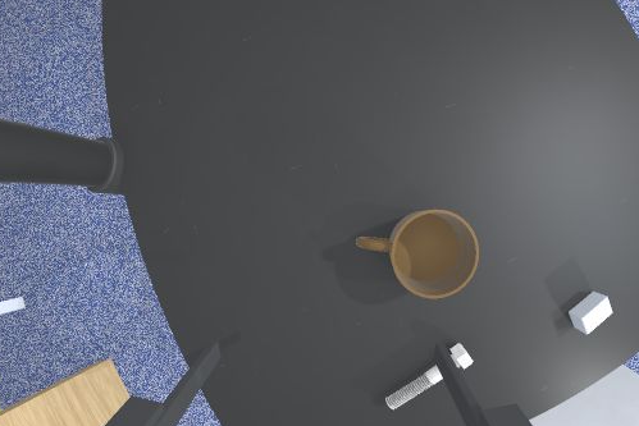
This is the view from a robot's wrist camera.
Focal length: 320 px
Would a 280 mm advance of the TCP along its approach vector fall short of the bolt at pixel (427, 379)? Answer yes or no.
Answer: No
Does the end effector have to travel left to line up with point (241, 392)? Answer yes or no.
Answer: Yes
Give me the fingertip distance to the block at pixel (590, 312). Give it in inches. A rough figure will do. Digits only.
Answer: 14
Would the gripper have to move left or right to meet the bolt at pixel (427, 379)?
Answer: right
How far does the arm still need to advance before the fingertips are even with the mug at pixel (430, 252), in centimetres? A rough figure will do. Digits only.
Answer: 22
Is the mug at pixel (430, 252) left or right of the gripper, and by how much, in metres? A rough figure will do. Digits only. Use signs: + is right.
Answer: 0.11
